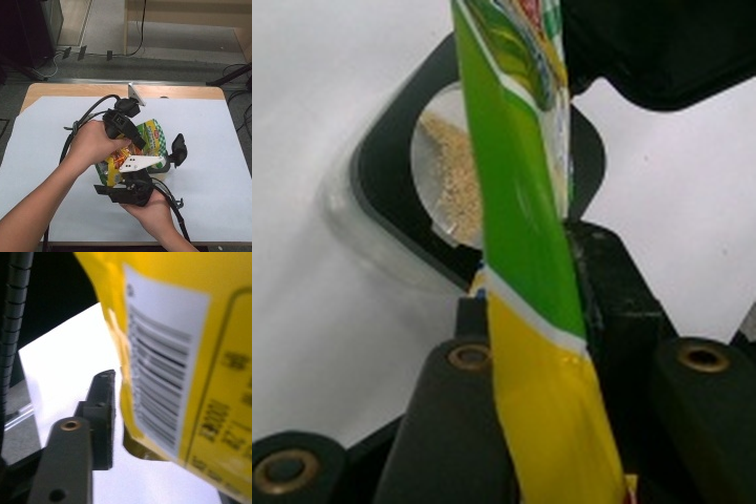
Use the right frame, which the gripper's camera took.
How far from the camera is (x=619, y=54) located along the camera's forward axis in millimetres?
190

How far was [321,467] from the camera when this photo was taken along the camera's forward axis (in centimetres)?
6.1

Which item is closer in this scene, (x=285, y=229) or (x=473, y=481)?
(x=473, y=481)

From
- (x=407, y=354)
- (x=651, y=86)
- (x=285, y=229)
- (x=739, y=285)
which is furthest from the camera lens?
(x=739, y=285)

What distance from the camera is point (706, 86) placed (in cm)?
18.2

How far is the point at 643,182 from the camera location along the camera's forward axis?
320mm

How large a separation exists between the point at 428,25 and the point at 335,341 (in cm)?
14.9

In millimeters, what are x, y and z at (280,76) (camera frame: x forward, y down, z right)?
(236, -73, -93)

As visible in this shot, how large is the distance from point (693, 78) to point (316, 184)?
6.02 inches

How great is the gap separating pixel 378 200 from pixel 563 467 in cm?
12.4

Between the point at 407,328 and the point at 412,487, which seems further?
the point at 407,328

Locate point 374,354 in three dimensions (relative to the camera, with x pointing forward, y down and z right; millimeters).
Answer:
(251, 45, -57)

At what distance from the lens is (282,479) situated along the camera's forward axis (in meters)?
0.060

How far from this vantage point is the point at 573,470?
63mm

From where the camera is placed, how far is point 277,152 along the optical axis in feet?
0.771

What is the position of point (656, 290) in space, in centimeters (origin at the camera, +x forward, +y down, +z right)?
(32.3, 2.2, 8.5)

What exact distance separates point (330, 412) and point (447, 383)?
0.188 metres

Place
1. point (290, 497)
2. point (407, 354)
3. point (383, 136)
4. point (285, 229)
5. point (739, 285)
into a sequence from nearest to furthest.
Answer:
point (290, 497) → point (383, 136) → point (285, 229) → point (407, 354) → point (739, 285)

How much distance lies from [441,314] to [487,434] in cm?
20.2

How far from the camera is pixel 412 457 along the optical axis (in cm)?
6.1

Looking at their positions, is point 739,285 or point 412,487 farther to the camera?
point 739,285

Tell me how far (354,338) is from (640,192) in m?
0.172

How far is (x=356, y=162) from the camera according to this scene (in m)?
0.172
